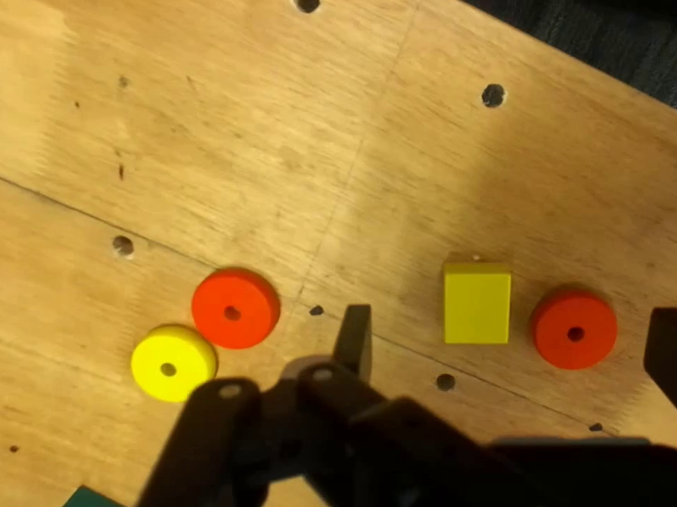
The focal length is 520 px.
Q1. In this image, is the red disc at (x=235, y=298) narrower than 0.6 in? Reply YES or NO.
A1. NO

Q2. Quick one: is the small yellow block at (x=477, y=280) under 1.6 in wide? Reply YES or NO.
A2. YES

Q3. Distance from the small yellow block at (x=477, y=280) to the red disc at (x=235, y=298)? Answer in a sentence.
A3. They're about 4 in apart.

